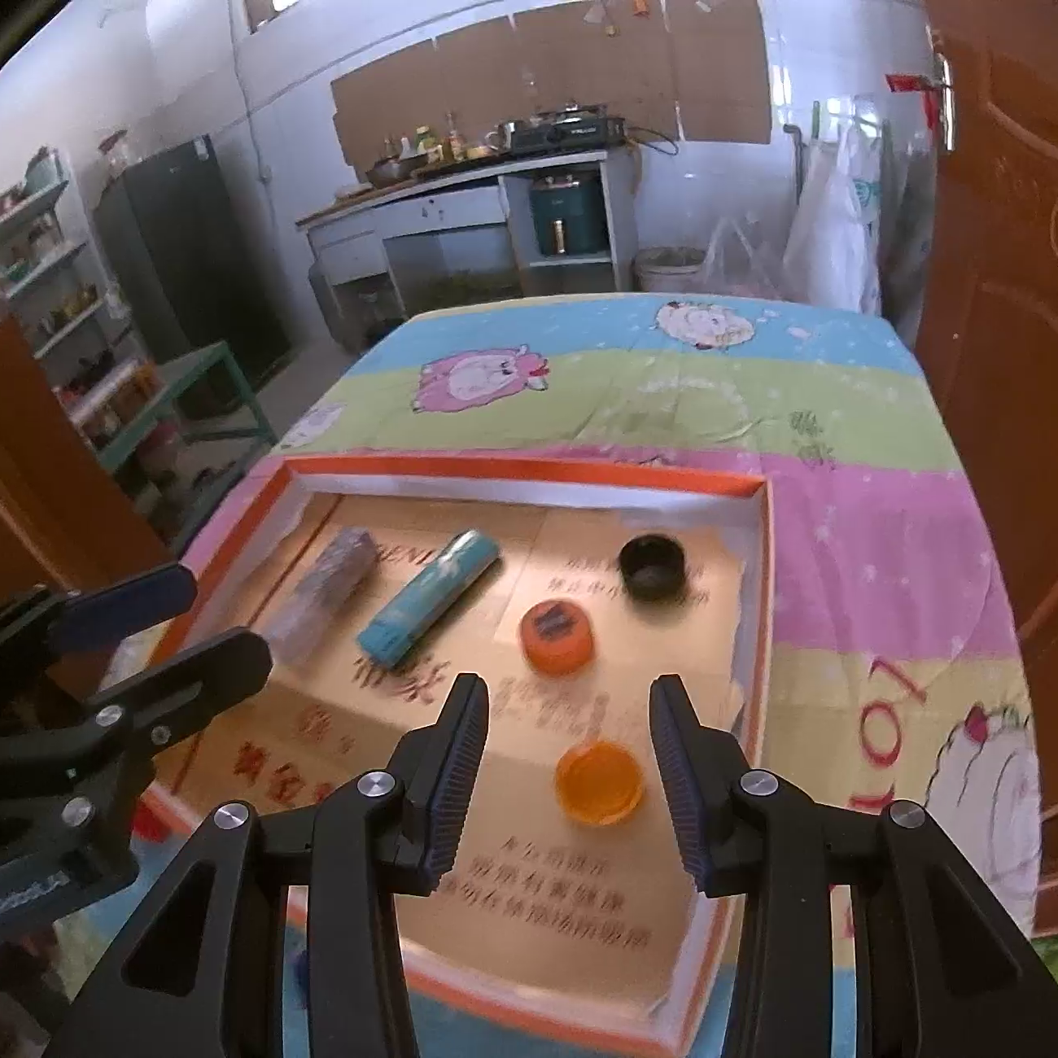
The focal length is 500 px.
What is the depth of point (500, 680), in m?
0.20
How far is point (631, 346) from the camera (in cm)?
38.0
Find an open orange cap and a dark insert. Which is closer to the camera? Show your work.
Open orange cap: at (599, 784), depth ≈ 15.8 cm
Dark insert: at (653, 567), depth ≈ 21.3 cm
Comparison: 15.8 < 21.3
Answer: open orange cap
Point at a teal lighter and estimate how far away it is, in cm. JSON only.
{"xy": [432, 595], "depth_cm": 22.1}
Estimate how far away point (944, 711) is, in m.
0.16
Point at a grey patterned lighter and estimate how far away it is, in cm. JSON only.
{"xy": [330, 591], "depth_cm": 23.2}
